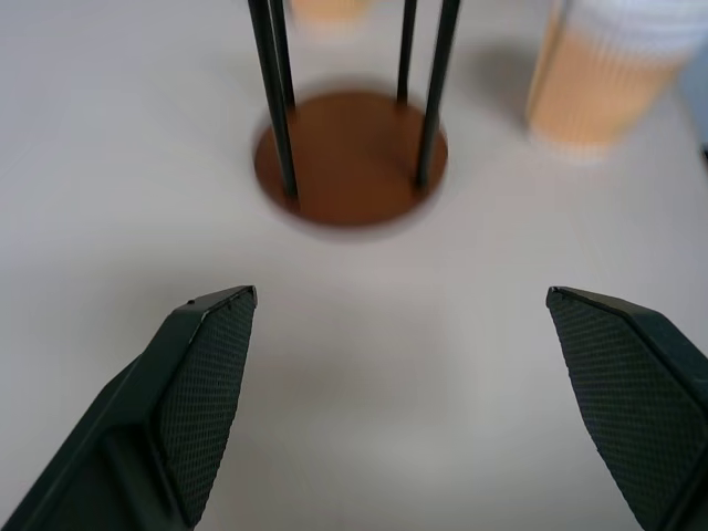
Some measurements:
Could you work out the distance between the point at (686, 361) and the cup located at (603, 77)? Approximately 7 inches.
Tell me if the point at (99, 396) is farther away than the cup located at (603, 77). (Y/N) N.
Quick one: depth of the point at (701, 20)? Approximately 7 inches.
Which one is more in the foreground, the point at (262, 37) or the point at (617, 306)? The point at (617, 306).
